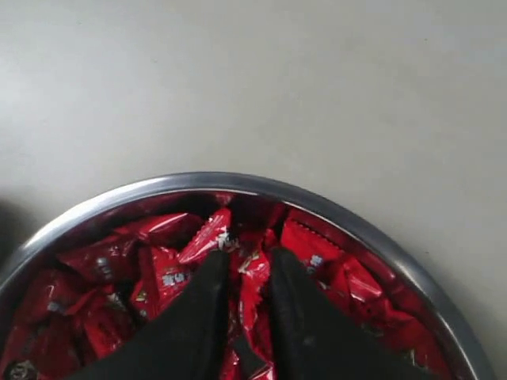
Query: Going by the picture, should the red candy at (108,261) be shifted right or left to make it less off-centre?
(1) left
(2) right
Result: (2) right
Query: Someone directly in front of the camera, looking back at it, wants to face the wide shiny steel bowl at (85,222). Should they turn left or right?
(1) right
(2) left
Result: (1) right
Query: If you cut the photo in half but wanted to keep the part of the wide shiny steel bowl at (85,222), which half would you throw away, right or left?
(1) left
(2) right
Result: (2) right
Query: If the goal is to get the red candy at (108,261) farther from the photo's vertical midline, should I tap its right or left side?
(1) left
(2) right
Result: (2) right
